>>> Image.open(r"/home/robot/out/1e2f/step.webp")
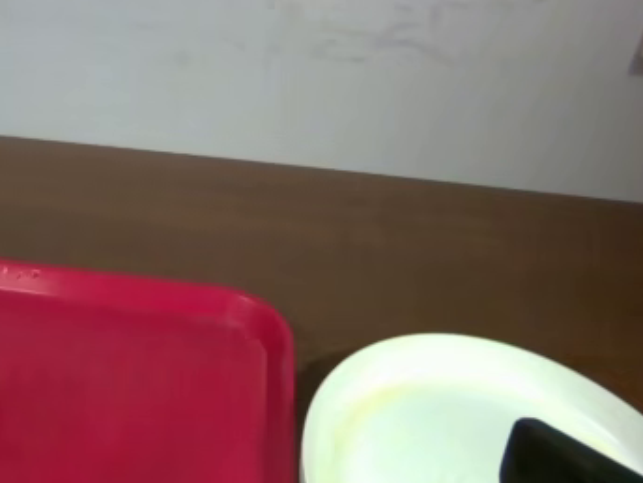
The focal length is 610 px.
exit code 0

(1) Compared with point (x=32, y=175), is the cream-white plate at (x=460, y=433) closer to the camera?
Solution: Yes
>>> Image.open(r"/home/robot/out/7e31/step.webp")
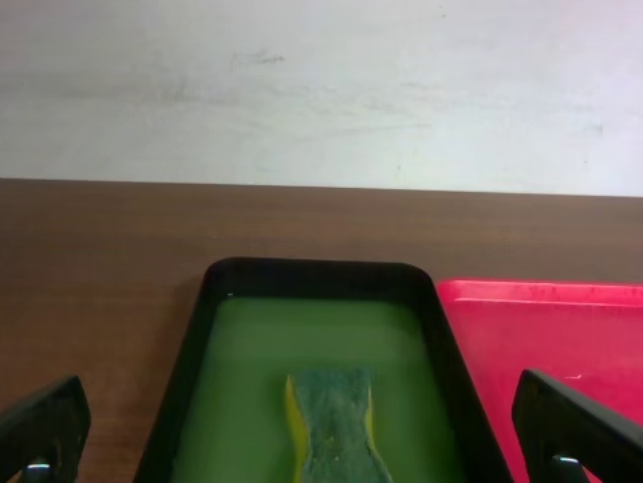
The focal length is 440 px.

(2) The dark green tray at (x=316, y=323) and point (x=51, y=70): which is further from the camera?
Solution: Farther: point (x=51, y=70)
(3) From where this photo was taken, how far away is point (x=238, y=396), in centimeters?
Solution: I'd estimate 29.4 cm.
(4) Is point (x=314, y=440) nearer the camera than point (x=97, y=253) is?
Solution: Yes
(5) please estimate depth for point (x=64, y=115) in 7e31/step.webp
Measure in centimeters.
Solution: Depth: 56.7 cm.
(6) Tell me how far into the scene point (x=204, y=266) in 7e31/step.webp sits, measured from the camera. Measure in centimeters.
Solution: Roughly 43.5 cm.
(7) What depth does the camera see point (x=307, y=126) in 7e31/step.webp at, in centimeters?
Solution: Approximately 58.9 cm.
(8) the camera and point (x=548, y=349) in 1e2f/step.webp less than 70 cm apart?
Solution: Yes
